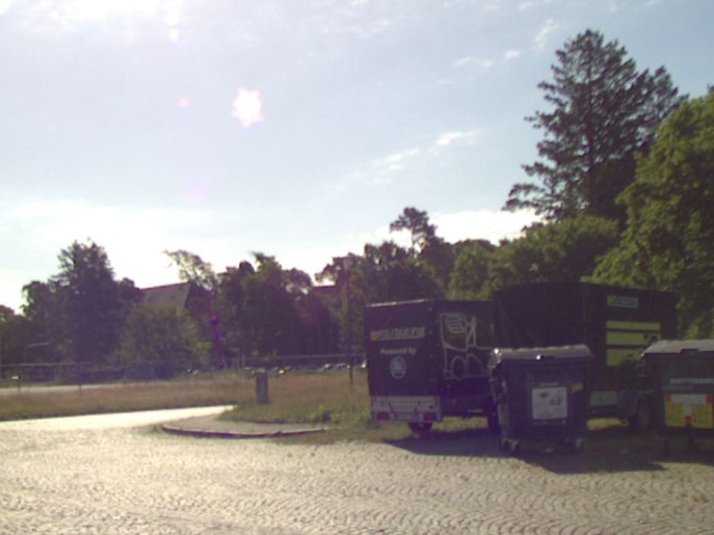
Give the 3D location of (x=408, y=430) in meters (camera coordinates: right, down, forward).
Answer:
(0.89, 2.81, 18.39)

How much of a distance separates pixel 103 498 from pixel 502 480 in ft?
14.8

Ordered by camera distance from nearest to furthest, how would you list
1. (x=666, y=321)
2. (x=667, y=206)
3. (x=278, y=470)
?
(x=278, y=470), (x=666, y=321), (x=667, y=206)

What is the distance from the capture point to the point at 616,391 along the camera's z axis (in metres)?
16.8

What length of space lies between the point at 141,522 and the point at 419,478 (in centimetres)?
373

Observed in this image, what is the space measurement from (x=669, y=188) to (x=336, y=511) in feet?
88.2

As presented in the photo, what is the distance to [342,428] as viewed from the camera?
1967cm

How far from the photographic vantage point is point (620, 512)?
9.14 metres

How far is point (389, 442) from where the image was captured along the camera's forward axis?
1655 centimetres

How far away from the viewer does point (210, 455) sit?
15.7 meters

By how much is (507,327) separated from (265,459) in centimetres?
473

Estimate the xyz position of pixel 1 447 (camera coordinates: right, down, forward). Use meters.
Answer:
(-7.16, 3.49, 19.96)

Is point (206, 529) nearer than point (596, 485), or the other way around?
point (206, 529)

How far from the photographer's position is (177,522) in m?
9.15

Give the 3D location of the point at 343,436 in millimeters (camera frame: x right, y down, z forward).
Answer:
(-262, 2880, 18061)

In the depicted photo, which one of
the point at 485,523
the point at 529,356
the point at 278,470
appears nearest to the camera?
the point at 485,523

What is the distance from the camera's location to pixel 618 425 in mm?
17241

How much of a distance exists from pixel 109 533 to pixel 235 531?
109 cm

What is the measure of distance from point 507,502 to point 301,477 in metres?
3.14

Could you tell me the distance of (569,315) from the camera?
1643cm

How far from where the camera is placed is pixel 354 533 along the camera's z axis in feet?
28.8

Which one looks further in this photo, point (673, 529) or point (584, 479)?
point (584, 479)

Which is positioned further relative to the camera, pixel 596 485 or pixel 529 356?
pixel 529 356
